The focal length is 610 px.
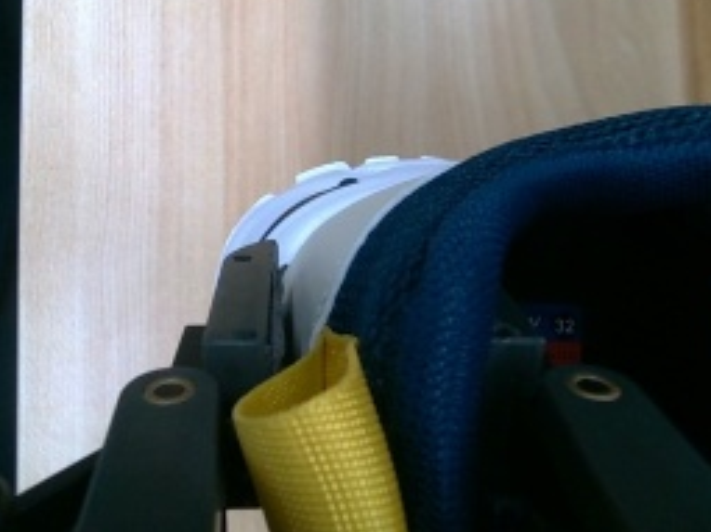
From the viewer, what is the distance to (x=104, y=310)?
23.9 centimetres

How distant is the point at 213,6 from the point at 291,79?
46mm

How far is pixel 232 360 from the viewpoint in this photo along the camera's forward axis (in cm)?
7.8

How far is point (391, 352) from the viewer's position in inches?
2.96

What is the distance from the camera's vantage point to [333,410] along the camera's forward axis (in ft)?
0.214

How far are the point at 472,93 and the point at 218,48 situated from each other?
0.117 metres

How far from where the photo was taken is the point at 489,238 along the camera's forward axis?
0.078 metres

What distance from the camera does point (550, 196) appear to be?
0.274 ft

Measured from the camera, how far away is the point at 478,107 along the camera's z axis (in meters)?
0.284

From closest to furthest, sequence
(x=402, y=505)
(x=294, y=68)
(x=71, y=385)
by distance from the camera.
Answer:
(x=402, y=505) < (x=71, y=385) < (x=294, y=68)

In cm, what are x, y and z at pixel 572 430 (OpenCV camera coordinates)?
(2.2, 1.7, 6.6)

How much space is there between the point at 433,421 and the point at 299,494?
1.7cm

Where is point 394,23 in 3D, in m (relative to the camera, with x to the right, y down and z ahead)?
(0.017, -0.111, 0.276)

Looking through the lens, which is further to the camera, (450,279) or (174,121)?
(174,121)

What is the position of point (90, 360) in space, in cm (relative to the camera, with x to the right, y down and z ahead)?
(-10.7, 3.8, 23.7)

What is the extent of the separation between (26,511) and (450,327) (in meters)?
0.051

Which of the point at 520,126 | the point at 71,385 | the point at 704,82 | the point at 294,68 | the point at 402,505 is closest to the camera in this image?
the point at 402,505

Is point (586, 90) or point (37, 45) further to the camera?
point (586, 90)

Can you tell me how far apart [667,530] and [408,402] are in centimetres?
2.7

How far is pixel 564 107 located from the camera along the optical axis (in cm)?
29.4

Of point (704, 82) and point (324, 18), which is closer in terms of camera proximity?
point (324, 18)

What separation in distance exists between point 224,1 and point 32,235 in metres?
0.130

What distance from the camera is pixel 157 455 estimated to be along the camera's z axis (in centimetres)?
6.0
